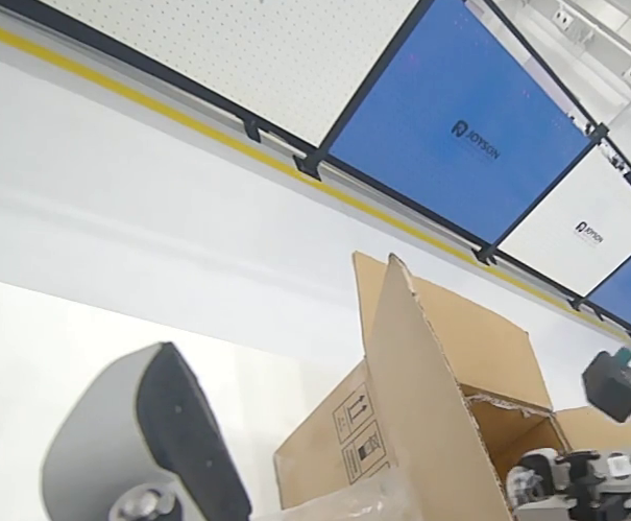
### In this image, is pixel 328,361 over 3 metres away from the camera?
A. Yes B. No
B

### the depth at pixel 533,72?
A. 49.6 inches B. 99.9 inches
B

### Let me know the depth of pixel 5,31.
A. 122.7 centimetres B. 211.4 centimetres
B

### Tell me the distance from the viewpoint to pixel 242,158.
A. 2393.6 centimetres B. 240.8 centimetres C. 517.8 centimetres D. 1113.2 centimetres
B

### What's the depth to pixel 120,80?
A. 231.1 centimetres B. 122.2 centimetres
A

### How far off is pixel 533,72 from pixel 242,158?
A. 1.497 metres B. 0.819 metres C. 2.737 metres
A

